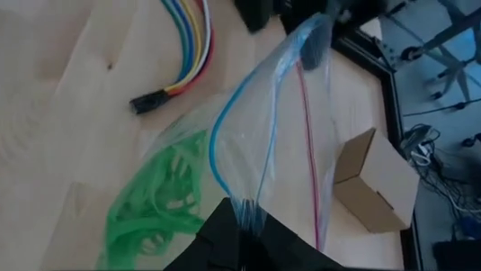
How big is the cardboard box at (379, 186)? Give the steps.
True span ≈ 12.7 cm
Edge pixels: (343, 150), (411, 218)
Apparent span = √((411 - 343)² + (218 - 150)²) = 96 px
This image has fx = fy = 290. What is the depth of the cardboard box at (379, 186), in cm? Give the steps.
Depth = focal length · true span / apparent span = 290 · 12.7 / 96 = 38.4 cm
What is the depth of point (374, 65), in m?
0.561
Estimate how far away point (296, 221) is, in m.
0.364
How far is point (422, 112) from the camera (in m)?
2.260
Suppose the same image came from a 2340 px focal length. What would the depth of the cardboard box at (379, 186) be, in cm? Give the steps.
Depth = focal length · true span / apparent span = 2340 · 12.7 / 96 = 309.6 cm
